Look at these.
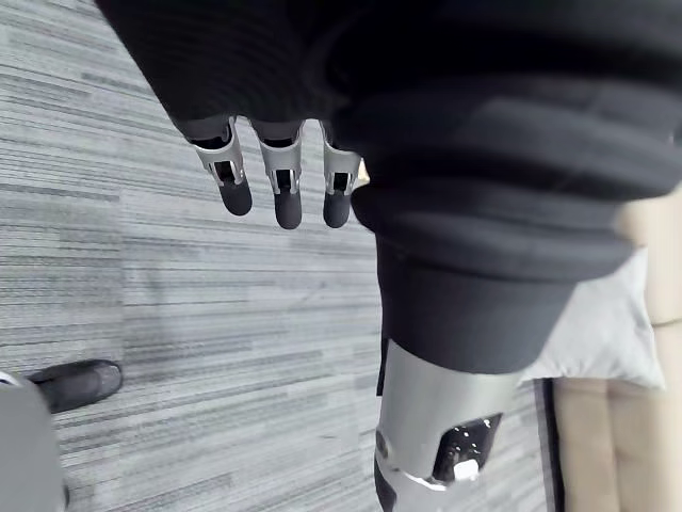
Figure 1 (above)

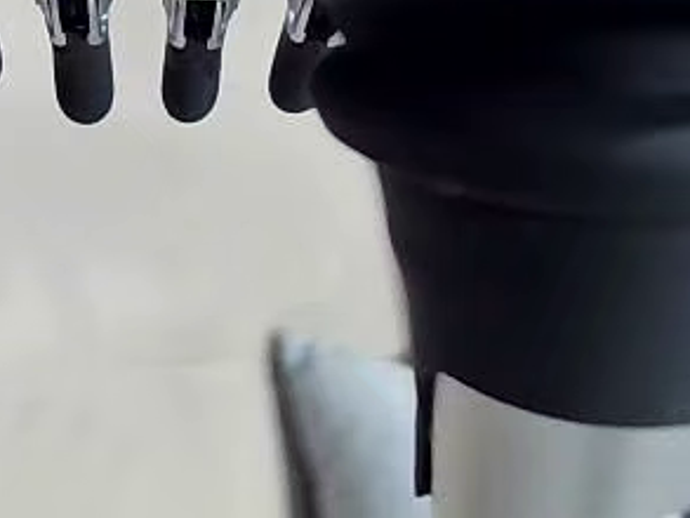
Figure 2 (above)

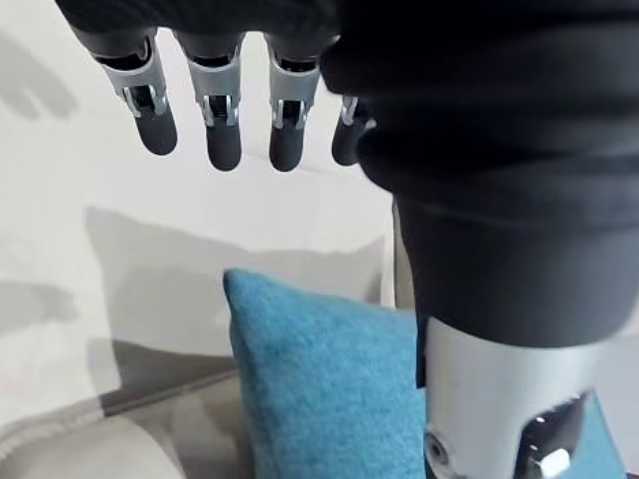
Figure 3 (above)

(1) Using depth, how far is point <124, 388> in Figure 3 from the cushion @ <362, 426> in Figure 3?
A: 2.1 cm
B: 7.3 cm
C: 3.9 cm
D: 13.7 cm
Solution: D
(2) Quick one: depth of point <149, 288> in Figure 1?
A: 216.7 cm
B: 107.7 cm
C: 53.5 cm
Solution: C
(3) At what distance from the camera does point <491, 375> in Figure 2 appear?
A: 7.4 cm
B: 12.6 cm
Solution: A
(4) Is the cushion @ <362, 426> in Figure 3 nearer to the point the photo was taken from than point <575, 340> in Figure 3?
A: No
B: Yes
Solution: A
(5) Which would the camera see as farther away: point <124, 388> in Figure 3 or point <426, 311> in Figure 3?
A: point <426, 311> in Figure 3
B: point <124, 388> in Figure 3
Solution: B
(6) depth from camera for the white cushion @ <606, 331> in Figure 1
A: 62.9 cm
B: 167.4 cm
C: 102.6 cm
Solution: C
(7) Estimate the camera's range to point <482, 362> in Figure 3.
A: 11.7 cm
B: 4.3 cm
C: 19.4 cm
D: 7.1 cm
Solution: D
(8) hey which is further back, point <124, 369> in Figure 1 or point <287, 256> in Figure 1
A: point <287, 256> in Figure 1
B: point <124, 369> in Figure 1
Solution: A
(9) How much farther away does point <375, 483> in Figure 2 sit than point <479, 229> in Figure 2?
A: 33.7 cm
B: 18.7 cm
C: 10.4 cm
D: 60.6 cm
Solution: A
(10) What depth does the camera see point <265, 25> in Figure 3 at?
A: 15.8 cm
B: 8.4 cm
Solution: B
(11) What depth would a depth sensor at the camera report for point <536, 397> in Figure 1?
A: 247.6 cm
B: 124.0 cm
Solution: B
